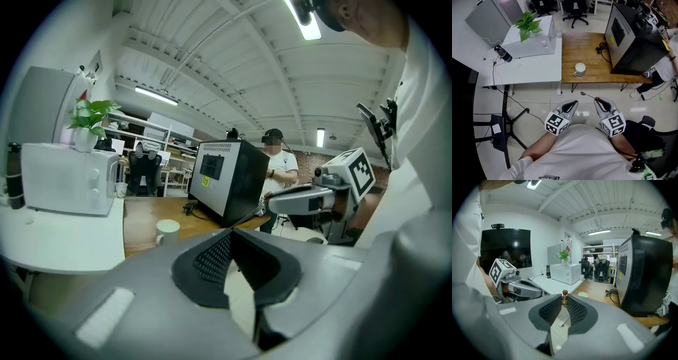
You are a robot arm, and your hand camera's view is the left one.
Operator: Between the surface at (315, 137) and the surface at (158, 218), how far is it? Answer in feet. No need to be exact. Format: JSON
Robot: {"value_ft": 15}
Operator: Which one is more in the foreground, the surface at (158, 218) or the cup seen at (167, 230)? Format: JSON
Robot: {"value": "cup seen at (167, 230)"}
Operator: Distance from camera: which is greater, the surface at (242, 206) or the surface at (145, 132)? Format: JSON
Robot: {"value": "surface at (145, 132)"}
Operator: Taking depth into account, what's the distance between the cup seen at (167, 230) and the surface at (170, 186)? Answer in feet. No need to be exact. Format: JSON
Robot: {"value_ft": 12}
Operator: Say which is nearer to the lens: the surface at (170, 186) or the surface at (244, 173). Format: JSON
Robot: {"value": "surface at (244, 173)"}
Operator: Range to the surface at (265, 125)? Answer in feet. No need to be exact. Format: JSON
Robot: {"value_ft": 11}
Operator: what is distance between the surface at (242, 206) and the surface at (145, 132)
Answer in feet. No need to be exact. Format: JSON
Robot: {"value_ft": 15}
